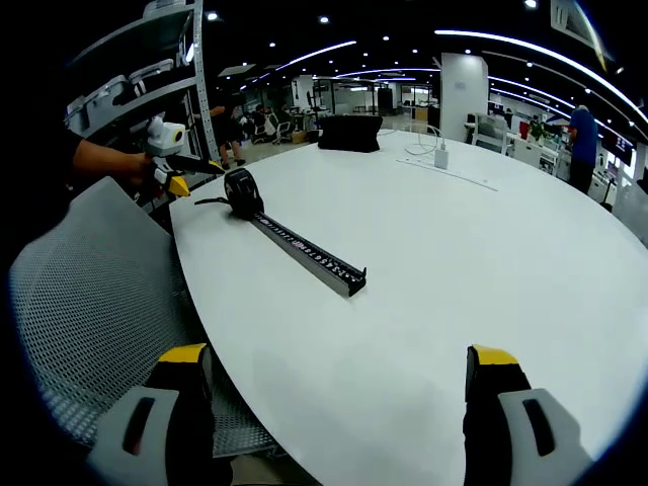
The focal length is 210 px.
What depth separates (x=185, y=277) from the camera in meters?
0.259

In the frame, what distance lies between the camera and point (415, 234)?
0.290m

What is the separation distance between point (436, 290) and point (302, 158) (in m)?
0.620

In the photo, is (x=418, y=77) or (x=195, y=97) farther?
(x=418, y=77)

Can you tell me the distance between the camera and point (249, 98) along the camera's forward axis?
15.509 ft

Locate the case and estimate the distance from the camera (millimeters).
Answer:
(242,191), 336 millimeters

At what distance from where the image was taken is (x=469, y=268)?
0.745 ft

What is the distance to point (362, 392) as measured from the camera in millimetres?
139

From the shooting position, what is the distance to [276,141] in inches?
184.30

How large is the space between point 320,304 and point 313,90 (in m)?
6.510

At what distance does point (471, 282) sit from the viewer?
0.687 ft

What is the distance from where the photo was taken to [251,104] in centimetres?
483.4

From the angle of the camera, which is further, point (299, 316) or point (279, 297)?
point (279, 297)

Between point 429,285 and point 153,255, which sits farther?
point 153,255

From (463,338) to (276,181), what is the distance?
504 millimetres

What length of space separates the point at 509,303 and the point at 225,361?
1.003ft

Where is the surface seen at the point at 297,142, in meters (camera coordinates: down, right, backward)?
(-2.448, -0.809, -4.497)

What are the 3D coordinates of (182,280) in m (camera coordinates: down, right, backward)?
(0.054, -0.246, -0.290)
